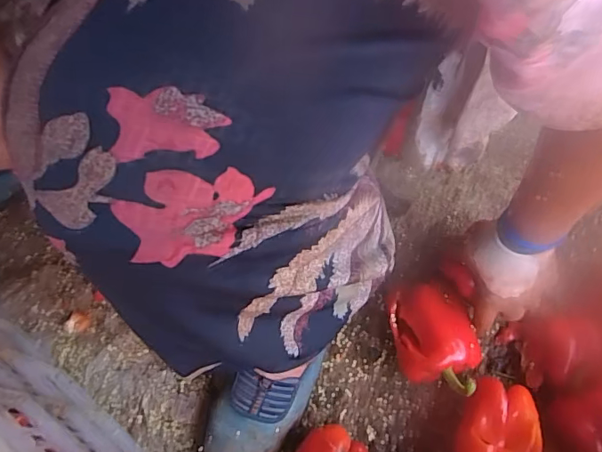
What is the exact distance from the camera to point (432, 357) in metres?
0.52

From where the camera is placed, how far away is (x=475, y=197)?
67.9cm

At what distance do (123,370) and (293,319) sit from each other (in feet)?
1.38

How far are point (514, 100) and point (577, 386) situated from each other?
40.6 cm

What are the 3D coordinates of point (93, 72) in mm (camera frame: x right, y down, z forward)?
(-66, -48, 171)

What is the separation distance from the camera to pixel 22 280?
0.66 meters

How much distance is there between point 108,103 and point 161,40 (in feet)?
0.09

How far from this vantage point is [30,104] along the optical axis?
0.583ft

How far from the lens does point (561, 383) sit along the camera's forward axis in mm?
533

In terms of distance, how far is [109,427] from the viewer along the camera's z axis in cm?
57.0

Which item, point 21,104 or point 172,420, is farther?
point 172,420

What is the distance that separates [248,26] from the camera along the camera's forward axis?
18.1 centimetres

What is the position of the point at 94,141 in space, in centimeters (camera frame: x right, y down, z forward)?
(-6.6, -2.7, 17.1)

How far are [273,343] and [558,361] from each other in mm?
434

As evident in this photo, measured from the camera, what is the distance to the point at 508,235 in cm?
44.6

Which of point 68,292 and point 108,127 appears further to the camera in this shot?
point 68,292

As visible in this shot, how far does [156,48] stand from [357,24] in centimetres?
8.2

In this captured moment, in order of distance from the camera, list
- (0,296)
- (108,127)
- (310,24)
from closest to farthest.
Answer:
(108,127) → (310,24) → (0,296)

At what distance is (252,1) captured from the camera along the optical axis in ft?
0.60

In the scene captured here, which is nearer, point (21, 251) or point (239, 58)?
point (239, 58)

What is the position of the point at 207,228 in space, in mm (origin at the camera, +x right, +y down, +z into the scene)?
(-34, 1, 186)

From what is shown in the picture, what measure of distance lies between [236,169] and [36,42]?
0.08 m

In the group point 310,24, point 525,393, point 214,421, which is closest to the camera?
point 310,24
